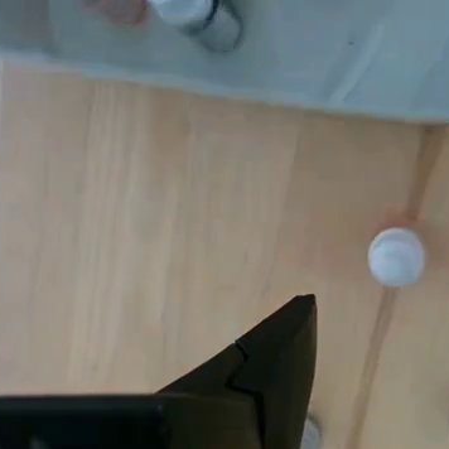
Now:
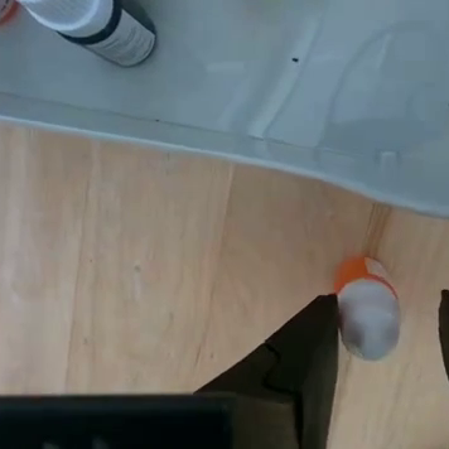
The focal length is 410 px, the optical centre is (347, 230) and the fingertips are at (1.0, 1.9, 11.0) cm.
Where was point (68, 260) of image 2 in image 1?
[170, 210]
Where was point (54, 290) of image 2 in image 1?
[159, 235]
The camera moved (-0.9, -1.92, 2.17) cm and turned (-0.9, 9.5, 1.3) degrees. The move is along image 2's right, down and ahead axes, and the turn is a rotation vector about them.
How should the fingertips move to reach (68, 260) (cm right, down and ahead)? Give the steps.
Match in image 1: (170, 210)
Lens distortion: small
With the camera's turn undone = (170, 210) rotated by (0.9, -9.5, -1.3) degrees = (82, 207)
Disparity in y = 207 - 260 = -53 px
Pixels from centre = 207 - 230 = -23 px
Depth = (focal length * move down - pixels from centre * move ahead) / disparity = (410 * (-1.92) - (-23) * 2.17) / (-53) = (-787.2 - (-49.91)) / (-53) = -737.29 / (-53) = 13.9 cm
Right of the camera = (x - centre x) * depth / focal length = (68 - 347) * 13.9 / 410 = -9.5 cm
Down from the camera = (y - centre y) * depth / focal length = (260 - 230) * 13.9 / 410 = 1.0 cm
Offset = (right, down, depth) - fingertips = (-9.5, 1.0, 13.9) - (1.0, 1.9, 11.0) = (-10.5, -0.9, 2.9) cm
Would the fingertips close on that exact spot? no
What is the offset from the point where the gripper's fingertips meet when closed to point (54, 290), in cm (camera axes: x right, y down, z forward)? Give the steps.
Match in image 1: (159, 235)
Lens distortion: small
With the camera's turn undone = (159, 235) rotated by (0.9, -9.5, -1.3) degrees = (69, 234)
Disparity in y = 234 - 290 = -56 px
Pixels from centre = 234 - 230 = 4 px
Depth = (focal length * move down - pixels from centre * move ahead) / disparity = (410 * (-1.92) - 4 * 2.17) / (-56) = (-787.2 - 8.68) / (-56) = -795.88 / (-56) = 14.2 cm
Right of the camera ~ -10.3 cm
Down from the camera ~ 2.1 cm
Offset = (right, down, depth) - fingertips = (-10.3, 2.1, 14.2) - (1.0, 1.9, 11.0) = (-11.3, 0.2, 3.2) cm
Would the fingertips close on that exact spot? no
